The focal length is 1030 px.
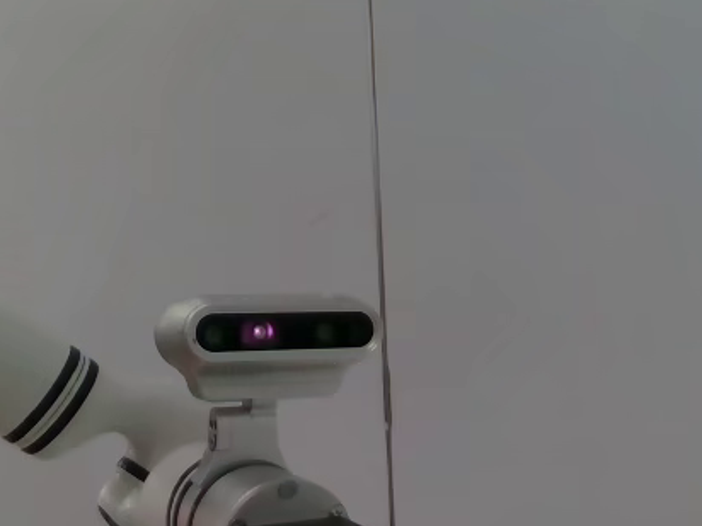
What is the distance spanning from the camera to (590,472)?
76.9cm

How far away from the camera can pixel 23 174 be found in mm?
728

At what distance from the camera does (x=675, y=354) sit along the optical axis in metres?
0.772

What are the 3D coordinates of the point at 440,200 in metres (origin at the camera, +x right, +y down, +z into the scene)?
(0.065, -0.046, 0.752)

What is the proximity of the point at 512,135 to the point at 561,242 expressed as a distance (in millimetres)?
87

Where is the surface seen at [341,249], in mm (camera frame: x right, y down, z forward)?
(-7, -10, 747)

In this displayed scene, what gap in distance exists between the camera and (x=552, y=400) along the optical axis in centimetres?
76.5

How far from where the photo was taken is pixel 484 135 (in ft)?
2.473

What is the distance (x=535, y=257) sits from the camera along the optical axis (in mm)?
760

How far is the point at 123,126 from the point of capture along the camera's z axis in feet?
2.404

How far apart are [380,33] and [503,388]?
0.902 feet

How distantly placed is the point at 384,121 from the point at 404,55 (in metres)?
0.050

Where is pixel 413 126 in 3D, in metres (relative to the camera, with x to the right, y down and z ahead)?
(0.045, -0.099, 0.749)

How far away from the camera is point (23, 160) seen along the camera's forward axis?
28.66 inches

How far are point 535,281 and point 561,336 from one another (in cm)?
4.5

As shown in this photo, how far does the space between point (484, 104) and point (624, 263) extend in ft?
0.517

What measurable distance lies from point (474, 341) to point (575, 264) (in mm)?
94

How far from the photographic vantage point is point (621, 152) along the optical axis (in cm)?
76.3
